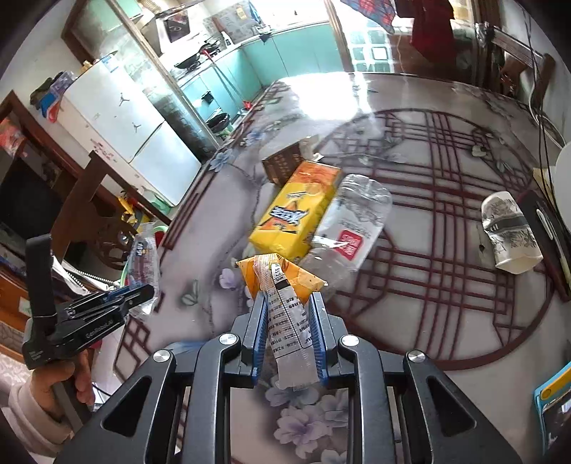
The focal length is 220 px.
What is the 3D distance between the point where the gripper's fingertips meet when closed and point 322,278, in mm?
77

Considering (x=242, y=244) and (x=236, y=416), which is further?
(x=242, y=244)

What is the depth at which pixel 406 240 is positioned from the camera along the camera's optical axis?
0.225m

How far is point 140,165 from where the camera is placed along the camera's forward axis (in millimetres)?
1348

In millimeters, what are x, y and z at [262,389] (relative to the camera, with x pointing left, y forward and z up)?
(26, 201, -163)

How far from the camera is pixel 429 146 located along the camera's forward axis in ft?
0.889

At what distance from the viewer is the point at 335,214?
0.683 ft

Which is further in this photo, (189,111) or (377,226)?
(189,111)

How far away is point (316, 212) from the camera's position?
242mm

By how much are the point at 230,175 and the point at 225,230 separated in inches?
5.00

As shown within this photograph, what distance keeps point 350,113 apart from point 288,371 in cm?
43.4

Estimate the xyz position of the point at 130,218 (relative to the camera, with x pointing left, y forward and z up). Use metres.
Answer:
(1.469, 1.692, 0.207)

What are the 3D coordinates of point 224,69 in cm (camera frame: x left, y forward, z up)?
(66.9, 178.4, 186.1)

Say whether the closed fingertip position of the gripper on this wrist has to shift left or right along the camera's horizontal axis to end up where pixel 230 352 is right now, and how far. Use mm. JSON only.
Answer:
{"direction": "left", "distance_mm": 22}

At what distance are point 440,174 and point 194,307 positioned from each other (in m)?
0.396

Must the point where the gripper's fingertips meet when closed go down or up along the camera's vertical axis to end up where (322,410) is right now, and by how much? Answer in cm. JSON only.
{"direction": "down", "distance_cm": 13.4}

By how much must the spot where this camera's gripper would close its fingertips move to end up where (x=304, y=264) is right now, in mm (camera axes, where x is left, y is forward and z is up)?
(-16, 75, 15)

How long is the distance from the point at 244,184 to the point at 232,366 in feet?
1.086

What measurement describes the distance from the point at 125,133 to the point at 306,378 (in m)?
1.805

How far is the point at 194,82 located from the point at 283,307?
2.272m

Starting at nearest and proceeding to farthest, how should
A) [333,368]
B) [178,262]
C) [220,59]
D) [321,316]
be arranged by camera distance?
1. [333,368]
2. [321,316]
3. [178,262]
4. [220,59]

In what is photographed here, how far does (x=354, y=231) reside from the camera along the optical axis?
7.68 inches

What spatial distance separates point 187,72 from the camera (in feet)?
5.622

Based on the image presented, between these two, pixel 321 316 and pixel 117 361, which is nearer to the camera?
pixel 321 316

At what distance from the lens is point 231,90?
1897mm

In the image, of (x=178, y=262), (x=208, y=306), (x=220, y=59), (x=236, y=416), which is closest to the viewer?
(x=236, y=416)

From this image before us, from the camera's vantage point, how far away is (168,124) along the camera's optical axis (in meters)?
1.469
